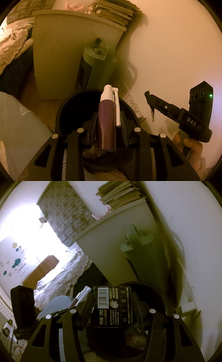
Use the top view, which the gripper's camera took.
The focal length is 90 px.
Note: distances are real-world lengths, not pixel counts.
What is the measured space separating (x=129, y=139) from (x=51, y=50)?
1.879 feet

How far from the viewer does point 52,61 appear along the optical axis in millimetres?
443

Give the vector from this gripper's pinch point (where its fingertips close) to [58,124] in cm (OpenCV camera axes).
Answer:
(-12.9, 4.4, 4.9)

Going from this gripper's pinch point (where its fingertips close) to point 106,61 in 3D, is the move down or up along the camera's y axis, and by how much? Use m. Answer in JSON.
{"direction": "up", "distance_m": 0.174}

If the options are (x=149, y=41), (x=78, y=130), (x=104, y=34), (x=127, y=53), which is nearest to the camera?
(x=78, y=130)

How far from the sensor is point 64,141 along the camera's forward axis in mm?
64

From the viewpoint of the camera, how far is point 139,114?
1.341 feet

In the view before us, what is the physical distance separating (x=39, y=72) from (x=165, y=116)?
0.800 meters

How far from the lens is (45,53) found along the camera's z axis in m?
0.380

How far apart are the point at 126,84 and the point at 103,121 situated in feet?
1.463

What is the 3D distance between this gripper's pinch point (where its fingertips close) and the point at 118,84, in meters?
0.468

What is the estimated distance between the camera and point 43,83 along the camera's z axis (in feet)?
1.755

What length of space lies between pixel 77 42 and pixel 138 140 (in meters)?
0.541

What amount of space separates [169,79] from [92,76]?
36.1 centimetres

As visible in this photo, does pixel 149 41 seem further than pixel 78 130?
Yes

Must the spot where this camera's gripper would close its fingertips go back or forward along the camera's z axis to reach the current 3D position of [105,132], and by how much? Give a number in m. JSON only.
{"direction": "back", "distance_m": 0.042}

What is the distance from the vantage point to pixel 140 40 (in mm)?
409

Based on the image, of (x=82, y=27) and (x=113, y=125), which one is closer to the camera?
(x=113, y=125)

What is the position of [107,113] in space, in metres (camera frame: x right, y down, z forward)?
(-0.002, 0.026, 0.107)

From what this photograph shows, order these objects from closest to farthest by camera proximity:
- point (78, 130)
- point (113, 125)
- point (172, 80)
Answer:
point (78, 130) → point (113, 125) → point (172, 80)

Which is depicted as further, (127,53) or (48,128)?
(127,53)

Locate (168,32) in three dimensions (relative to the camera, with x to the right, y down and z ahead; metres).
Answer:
(0.278, -0.285, 0.254)

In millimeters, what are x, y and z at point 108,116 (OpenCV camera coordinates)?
(-1, 29, 103)

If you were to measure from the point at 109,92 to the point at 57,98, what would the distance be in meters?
0.753

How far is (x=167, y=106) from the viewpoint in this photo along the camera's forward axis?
12.3 centimetres

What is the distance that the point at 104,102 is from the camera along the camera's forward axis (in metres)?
0.121

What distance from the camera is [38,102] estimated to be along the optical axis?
60.5cm
